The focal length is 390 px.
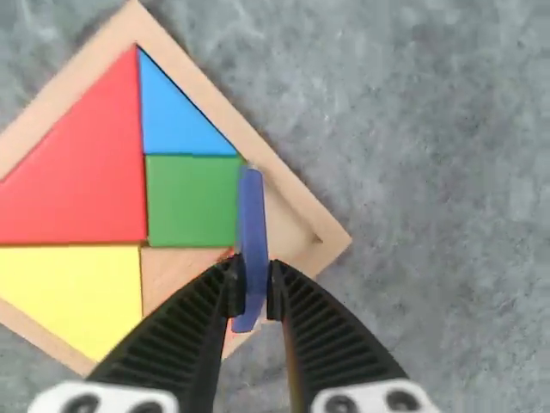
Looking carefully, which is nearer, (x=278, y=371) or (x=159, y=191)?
(x=159, y=191)

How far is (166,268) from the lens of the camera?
0.161 metres

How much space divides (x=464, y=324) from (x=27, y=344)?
8.16 inches

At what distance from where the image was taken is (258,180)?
14.7 cm

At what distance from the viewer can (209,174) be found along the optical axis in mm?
150

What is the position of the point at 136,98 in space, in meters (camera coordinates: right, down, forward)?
(-0.047, -0.036, 0.137)

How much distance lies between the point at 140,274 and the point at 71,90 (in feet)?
0.238

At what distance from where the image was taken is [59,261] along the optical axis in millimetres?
146

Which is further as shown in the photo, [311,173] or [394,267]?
[394,267]

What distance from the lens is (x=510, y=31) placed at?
0.548 feet

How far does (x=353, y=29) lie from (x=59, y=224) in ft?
0.437

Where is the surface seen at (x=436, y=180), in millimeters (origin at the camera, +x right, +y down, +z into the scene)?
(76, -10, 180)

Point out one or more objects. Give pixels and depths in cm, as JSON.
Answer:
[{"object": "green square", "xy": [191, 200], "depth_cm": 15.1}, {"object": "blue triangle", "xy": [173, 116], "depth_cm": 14.2}, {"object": "yellow triangle", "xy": [70, 288], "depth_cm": 15.0}, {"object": "red triangle", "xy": [78, 181], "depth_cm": 14.0}]

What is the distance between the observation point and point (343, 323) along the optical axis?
0.097 metres

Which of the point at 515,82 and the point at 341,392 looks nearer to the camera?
the point at 341,392

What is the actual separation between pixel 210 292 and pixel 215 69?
0.279 ft

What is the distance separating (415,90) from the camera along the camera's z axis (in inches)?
6.52

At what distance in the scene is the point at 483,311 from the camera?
0.677ft
